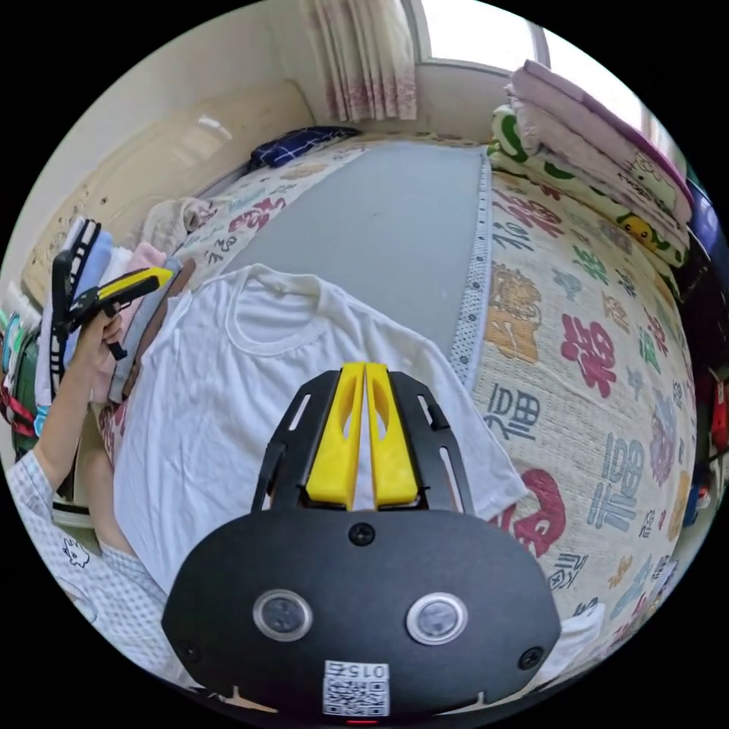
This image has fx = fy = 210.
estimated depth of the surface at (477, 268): 39.0 centimeters
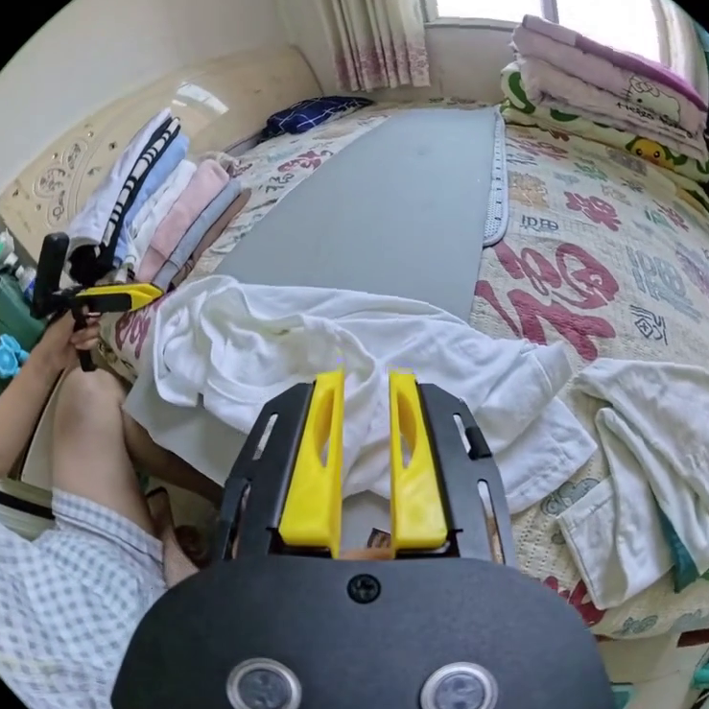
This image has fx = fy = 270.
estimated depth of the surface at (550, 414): 30.2 centimeters
